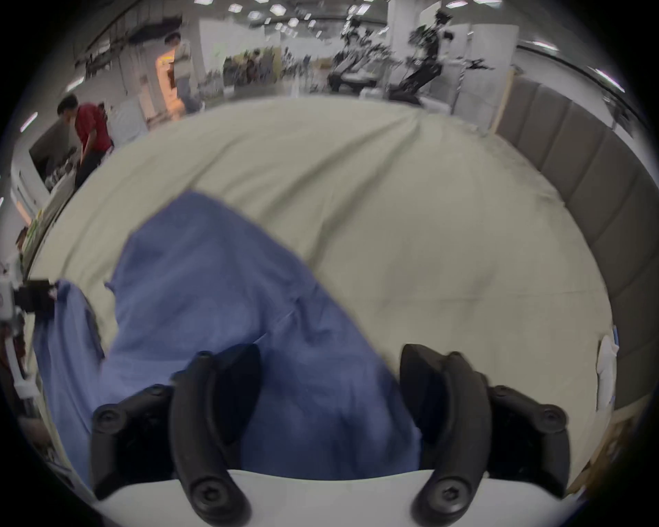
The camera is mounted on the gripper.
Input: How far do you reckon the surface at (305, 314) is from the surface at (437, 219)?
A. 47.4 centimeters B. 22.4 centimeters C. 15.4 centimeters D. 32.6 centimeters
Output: C. 15.4 centimeters
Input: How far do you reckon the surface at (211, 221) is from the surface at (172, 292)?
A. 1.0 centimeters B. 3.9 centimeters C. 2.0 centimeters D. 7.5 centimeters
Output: D. 7.5 centimeters
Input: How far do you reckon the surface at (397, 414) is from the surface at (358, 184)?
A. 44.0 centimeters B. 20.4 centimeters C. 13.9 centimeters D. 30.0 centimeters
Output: B. 20.4 centimeters
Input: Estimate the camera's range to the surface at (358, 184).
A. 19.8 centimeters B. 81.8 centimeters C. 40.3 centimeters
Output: A. 19.8 centimeters
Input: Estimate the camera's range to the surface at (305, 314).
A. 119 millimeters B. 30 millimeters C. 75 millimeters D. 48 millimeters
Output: A. 119 millimeters
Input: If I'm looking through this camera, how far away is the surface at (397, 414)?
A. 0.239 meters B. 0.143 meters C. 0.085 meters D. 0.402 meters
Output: C. 0.085 meters
